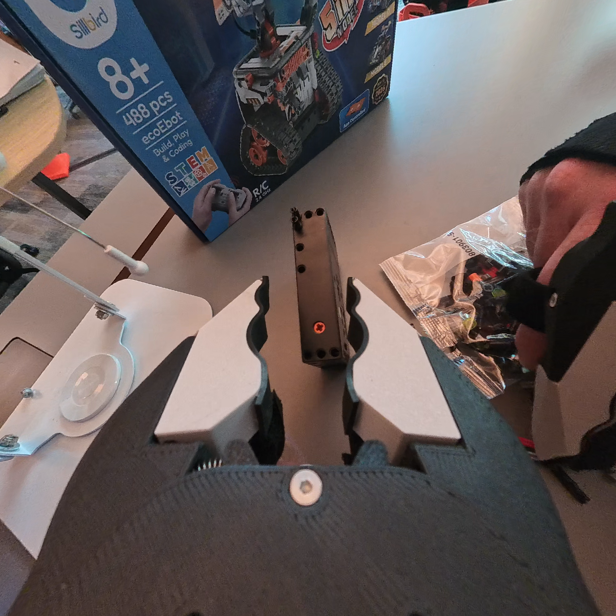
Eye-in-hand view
Give the depth of the point at (416,411) relative to the camera.
A: 9.8 centimetres
B: 4.6 centimetres
C: 6.7 centimetres
C: 6.7 centimetres
Can you tell me which is farther away, the point at (106,200) or the point at (206,601)?
A: the point at (106,200)
B: the point at (206,601)
A: the point at (106,200)
Please estimate how far the point at (434,28) lies from the point at (416,411).
A: 60.0 centimetres
B: 131.4 centimetres
A: 60.0 centimetres
The point at (286,582) — depth?
A: 0.8 centimetres
B: 3.9 centimetres
C: 1.4 centimetres
D: 2.3 centimetres
B: 3.9 centimetres
Which is closest to the camera between the point at (434,28) and the point at (278,278)?
A: the point at (434,28)
B: the point at (278,278)
B: the point at (278,278)
Need depth of the point at (191,276) from the camera.
A: 70.8 centimetres
B: 18.5 centimetres
C: 45.3 centimetres
D: 29.0 centimetres
D: 29.0 centimetres
Straight-line distance, the point at (191,276) to the point at (206,601)?
A: 28.9 centimetres
B: 19.2 centimetres
C: 43.4 centimetres
A: 28.9 centimetres
